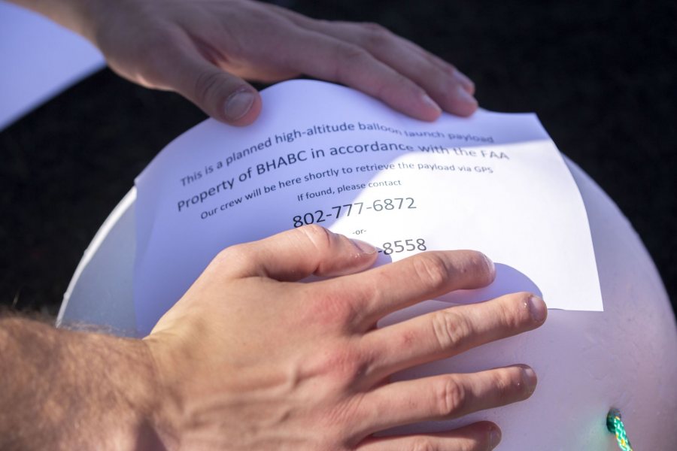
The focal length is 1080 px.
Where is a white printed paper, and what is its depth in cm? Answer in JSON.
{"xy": [367, 193], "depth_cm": 47.1}
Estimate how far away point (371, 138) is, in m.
0.50
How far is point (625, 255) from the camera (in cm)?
49.4
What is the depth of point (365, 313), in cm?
42.0
